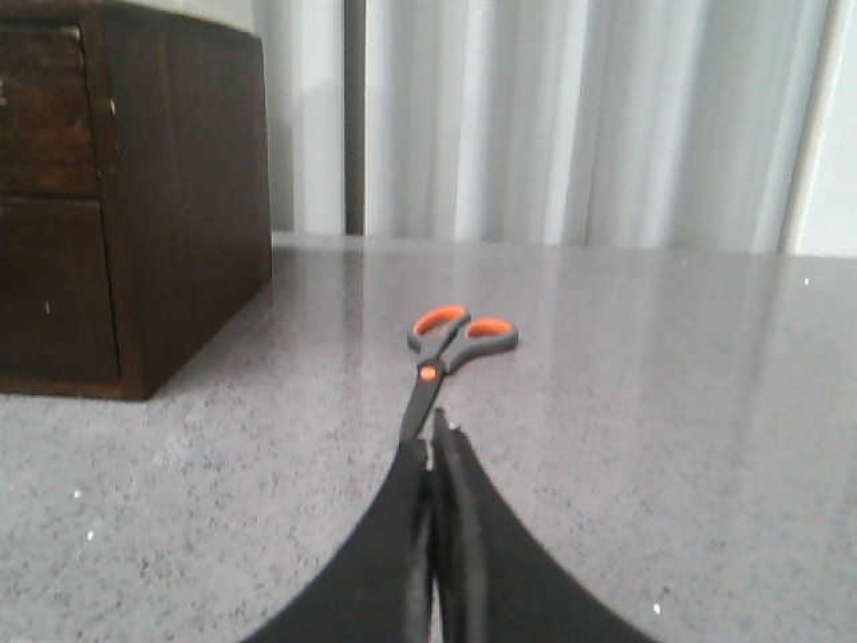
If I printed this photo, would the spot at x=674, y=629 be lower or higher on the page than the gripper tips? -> In the photo, the spot at x=674, y=629 appears lower than the gripper tips.
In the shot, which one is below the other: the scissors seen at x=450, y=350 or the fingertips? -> The fingertips appear below the scissors seen at x=450, y=350 in the shot.
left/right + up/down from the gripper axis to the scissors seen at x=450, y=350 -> Go 1.3cm right and 11.5cm down.
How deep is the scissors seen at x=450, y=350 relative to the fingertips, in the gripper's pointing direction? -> The scissors seen at x=450, y=350: 31.3cm.
